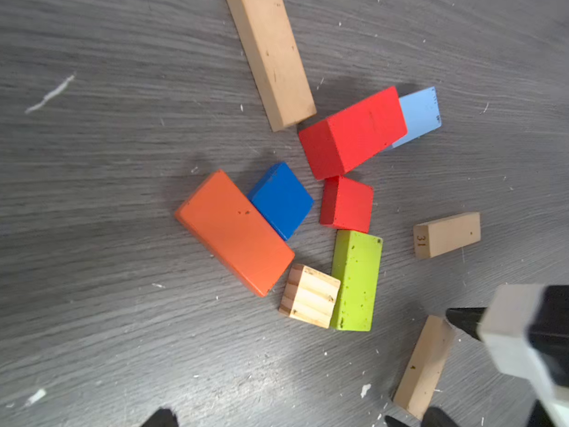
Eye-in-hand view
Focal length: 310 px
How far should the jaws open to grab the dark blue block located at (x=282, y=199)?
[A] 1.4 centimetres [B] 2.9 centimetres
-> B
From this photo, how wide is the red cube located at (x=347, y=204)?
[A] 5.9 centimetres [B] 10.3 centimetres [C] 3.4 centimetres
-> C
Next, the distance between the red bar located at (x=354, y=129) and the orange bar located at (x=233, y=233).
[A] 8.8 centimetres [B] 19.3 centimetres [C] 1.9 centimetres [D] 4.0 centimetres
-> A
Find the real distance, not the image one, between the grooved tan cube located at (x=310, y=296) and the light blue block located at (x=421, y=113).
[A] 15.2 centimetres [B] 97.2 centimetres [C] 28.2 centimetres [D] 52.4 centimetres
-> A
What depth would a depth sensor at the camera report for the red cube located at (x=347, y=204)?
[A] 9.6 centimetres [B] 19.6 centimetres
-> B
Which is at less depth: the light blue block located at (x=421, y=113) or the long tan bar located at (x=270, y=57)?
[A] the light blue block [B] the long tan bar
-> B
